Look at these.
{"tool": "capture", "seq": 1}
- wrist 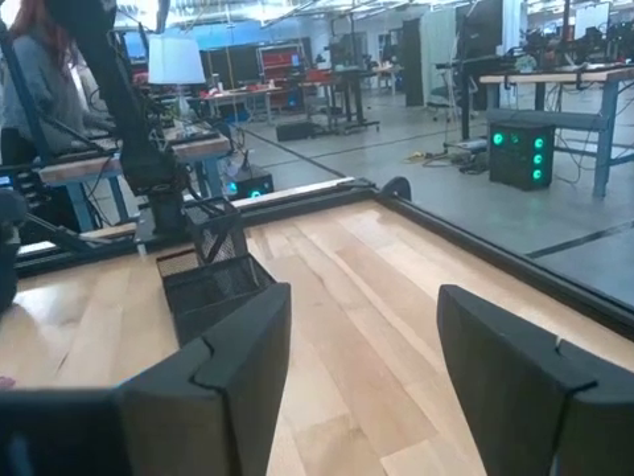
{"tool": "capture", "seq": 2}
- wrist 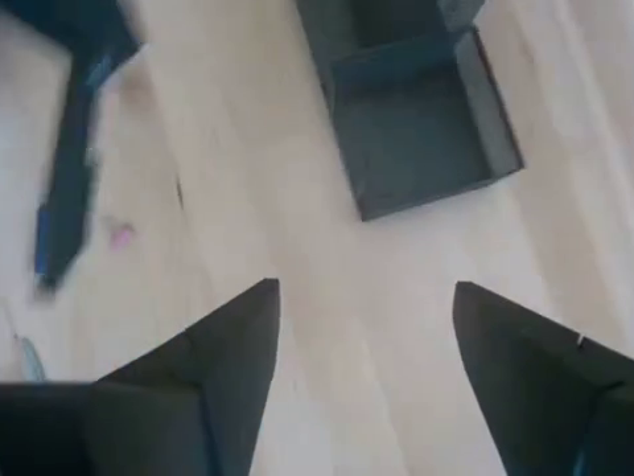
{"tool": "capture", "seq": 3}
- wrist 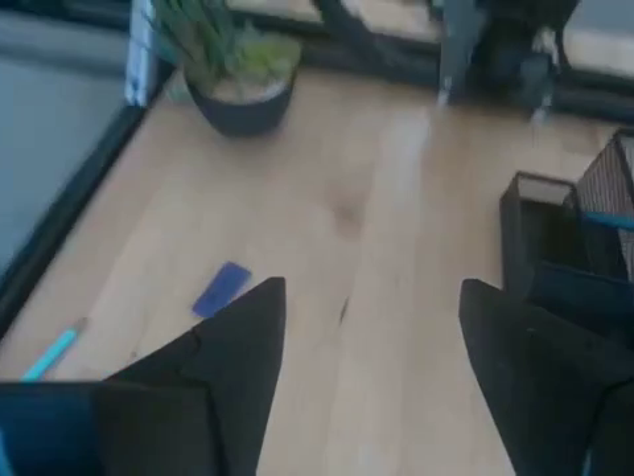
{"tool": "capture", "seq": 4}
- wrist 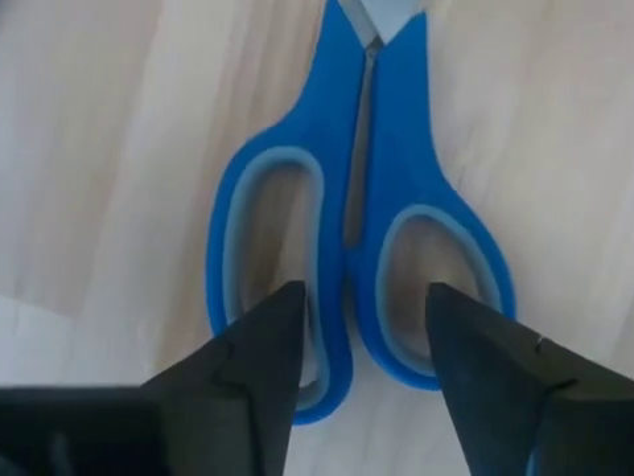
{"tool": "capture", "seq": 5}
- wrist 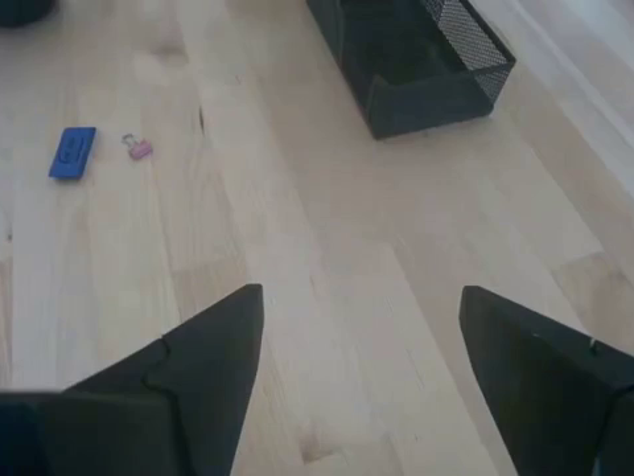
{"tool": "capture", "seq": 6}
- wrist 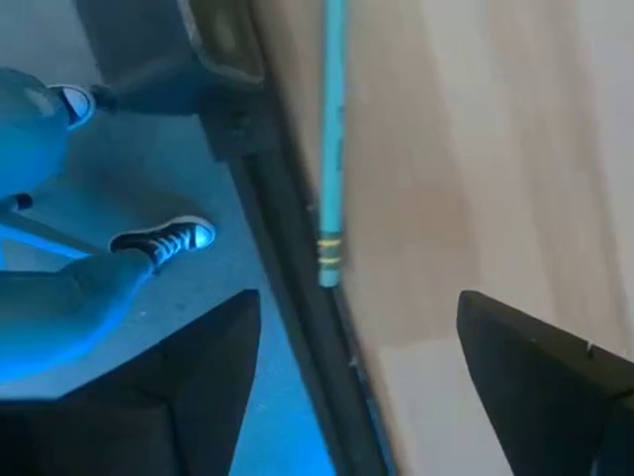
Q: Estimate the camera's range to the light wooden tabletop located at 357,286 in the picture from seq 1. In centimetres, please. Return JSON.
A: {"result_cm": 50.5}
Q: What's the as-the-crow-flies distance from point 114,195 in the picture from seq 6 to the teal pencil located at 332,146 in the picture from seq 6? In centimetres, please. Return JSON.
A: {"result_cm": 8.4}
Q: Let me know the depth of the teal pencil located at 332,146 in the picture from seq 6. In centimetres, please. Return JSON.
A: {"result_cm": 14.6}
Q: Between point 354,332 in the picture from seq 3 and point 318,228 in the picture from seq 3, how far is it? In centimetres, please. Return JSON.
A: {"result_cm": 9.6}
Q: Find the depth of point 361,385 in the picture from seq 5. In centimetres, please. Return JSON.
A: {"result_cm": 23.9}
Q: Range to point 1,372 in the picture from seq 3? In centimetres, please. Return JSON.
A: {"result_cm": 28.6}
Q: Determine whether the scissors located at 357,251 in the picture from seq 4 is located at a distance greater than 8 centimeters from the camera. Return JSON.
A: {"result": true}
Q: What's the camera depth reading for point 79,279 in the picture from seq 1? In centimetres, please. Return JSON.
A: {"result_cm": 63.3}
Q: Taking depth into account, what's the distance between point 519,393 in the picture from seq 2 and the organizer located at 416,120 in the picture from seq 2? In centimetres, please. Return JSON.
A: {"result_cm": 27.1}
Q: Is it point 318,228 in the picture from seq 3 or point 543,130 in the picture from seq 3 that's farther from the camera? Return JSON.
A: {"result": "point 543,130 in the picture from seq 3"}
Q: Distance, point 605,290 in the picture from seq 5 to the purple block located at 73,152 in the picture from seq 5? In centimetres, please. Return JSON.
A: {"result_cm": 37.9}
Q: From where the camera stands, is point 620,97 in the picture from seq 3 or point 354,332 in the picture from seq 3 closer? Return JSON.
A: {"result": "point 354,332 in the picture from seq 3"}
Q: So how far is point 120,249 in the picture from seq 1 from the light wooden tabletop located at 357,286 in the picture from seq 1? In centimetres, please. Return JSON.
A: {"result_cm": 41.7}
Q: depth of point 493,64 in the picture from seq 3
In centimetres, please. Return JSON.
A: {"result_cm": 44.4}
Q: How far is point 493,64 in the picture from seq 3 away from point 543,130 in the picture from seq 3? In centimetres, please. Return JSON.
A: {"result_cm": 8.8}
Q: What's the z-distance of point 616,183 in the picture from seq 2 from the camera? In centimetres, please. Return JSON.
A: {"result_cm": 32.4}
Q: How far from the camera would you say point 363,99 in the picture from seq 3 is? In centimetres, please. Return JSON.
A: {"result_cm": 45.9}
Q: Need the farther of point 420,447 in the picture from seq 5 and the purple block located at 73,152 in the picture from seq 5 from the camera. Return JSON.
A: {"result": "purple block located at 73,152 in the picture from seq 5"}
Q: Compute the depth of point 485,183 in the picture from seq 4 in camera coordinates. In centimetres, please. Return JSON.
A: {"result_cm": 10.7}
